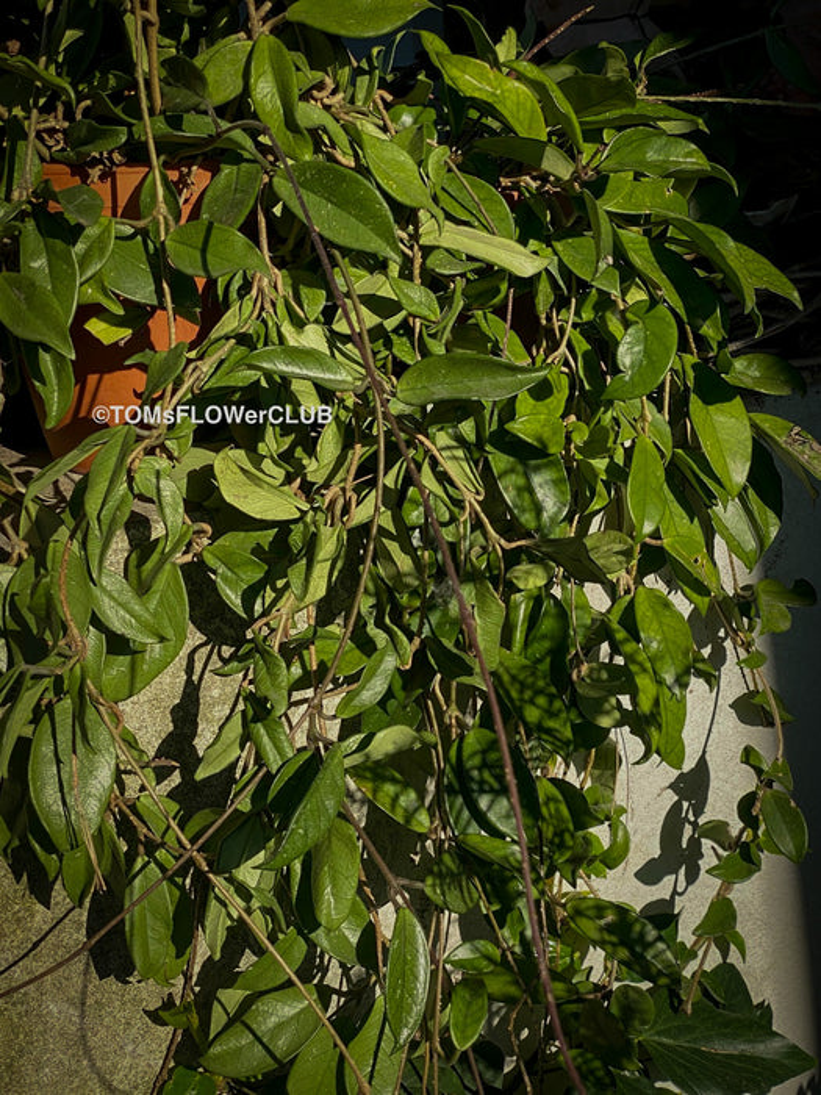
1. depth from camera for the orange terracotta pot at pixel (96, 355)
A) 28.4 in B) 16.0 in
A
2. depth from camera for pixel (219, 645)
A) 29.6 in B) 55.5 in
A
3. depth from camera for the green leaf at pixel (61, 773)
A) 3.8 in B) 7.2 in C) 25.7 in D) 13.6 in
C
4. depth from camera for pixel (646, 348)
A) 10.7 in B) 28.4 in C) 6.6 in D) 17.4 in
B
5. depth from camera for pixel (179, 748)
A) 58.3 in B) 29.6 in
B
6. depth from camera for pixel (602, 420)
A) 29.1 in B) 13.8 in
A
